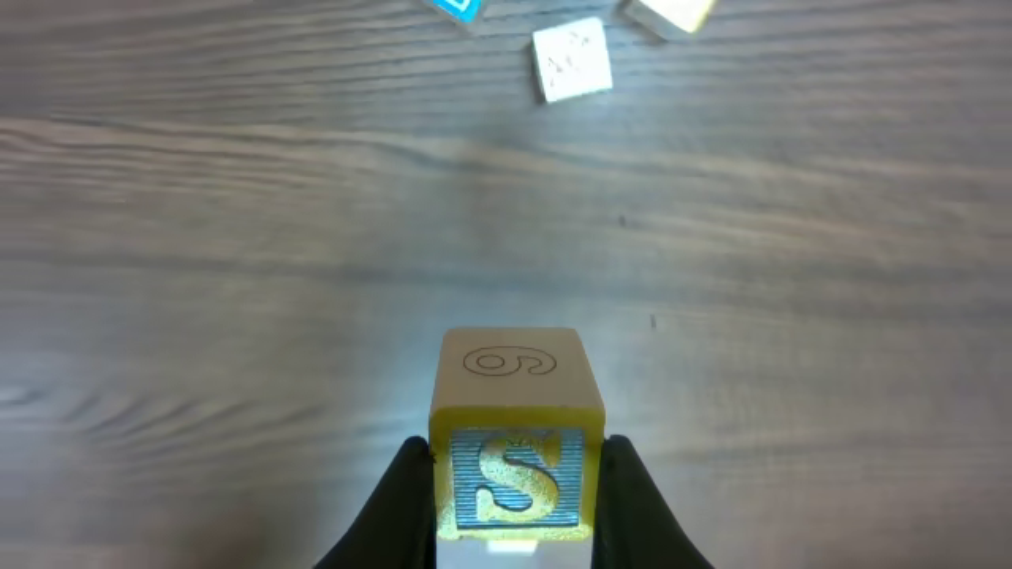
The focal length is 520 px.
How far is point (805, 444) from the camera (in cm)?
31.8
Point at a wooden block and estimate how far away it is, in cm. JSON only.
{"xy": [517, 408], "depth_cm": 8.3}
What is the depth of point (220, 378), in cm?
30.8
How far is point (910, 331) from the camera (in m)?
0.294
